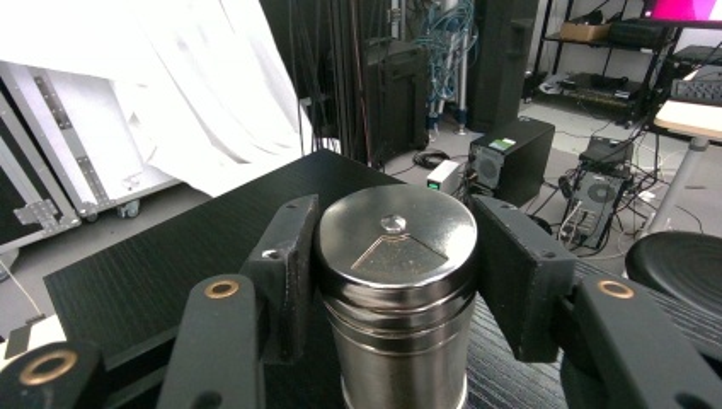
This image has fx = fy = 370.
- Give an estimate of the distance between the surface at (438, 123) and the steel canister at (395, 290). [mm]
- 2324 millimeters
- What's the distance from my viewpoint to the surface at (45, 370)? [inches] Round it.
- 2 inches
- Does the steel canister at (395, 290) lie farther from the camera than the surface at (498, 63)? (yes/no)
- No
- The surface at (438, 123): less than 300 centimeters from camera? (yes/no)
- Yes
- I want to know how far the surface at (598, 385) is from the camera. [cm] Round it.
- 6 centimeters
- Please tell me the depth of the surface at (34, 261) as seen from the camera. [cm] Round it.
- 151 centimeters
